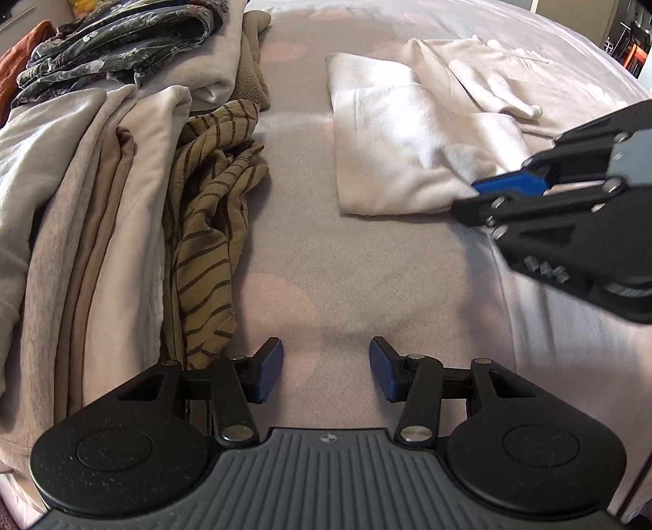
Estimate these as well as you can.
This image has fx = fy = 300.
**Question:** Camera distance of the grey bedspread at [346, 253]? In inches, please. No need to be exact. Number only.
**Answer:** 7

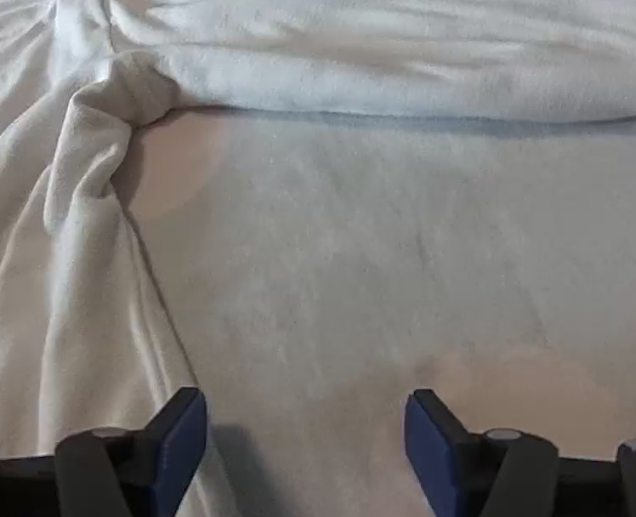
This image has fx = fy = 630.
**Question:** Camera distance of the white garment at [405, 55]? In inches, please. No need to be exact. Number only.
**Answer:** 10

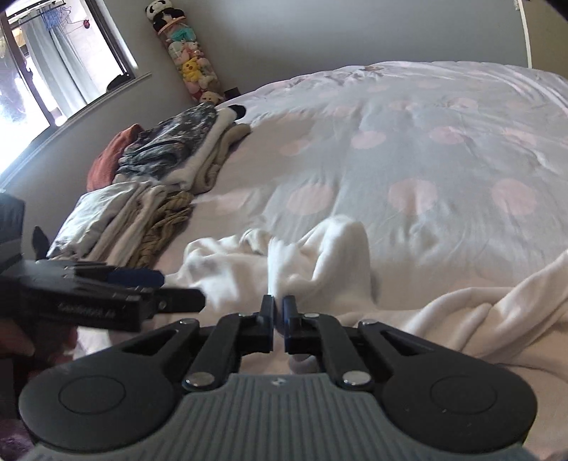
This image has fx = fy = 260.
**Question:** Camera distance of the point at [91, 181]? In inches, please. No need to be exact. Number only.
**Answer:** 27

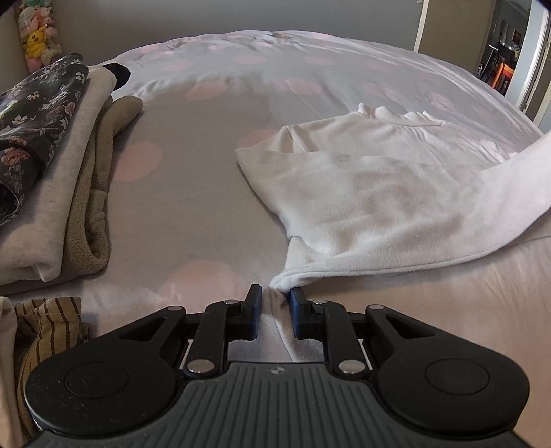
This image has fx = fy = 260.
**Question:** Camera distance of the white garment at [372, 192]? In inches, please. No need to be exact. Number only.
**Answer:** 8

